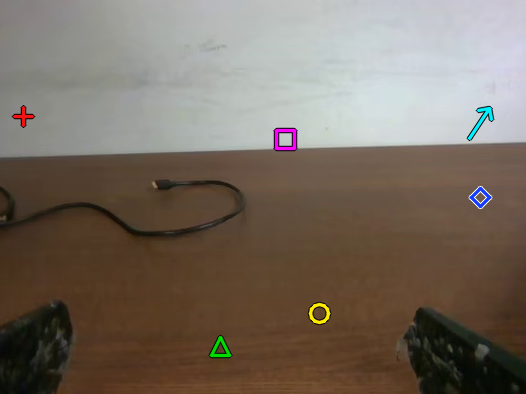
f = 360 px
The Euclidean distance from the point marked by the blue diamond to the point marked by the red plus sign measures 71 centimeters.
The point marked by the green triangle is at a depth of 28 centimeters.
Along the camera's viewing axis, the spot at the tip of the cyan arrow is 61 centimeters out.
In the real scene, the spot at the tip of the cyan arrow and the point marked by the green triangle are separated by 60 centimeters, point to point.
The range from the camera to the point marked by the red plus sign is 58 centimeters.
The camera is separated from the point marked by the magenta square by 62 centimeters.
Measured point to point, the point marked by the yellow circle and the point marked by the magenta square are 37 centimeters apart.
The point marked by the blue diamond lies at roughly 49 centimeters from the camera.
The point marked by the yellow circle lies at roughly 31 centimeters from the camera.
